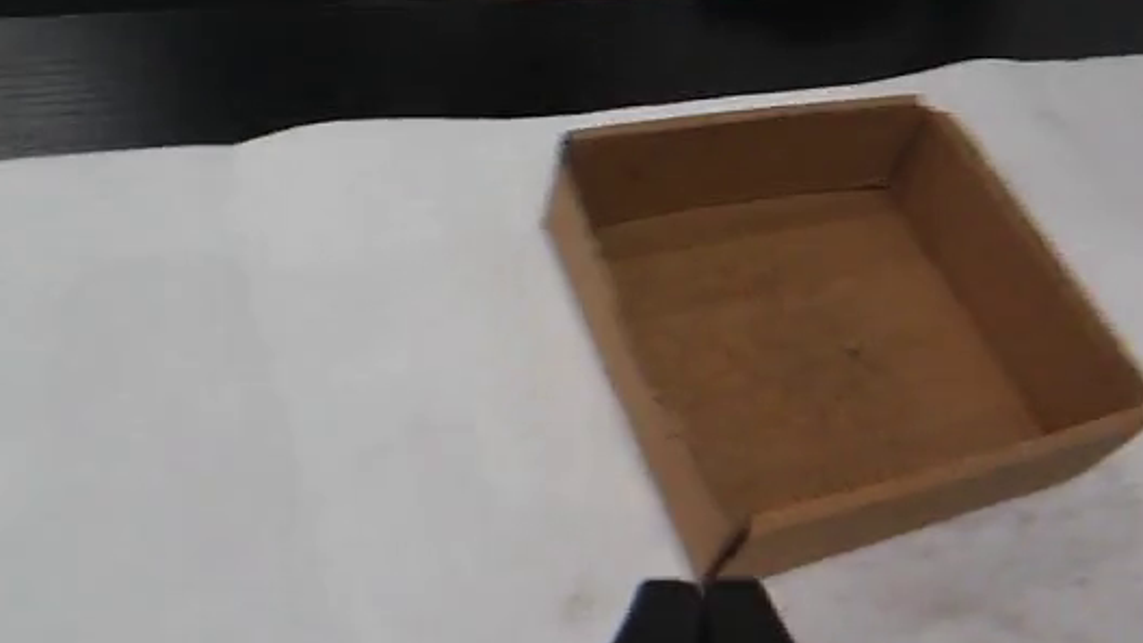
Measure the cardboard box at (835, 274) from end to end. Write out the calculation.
Actual span ~ 15.5 cm
Endpoints: (770, 111), (935, 520)
Apparent span = sqrt((935 - 770)**2 + (520 - 111)**2) = 441 px
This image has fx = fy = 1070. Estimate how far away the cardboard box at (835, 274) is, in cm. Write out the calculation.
Depth = focal length * actual span / apparent span = 1070 * 15.5 / 441 = 37.6 cm
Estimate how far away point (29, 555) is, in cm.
26.3
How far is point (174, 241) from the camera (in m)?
0.331
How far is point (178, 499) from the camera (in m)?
0.282
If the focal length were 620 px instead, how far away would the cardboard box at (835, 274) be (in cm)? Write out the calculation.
Depth = focal length * actual span / apparent span = 620 * 15.5 / 441 = 21.8 cm
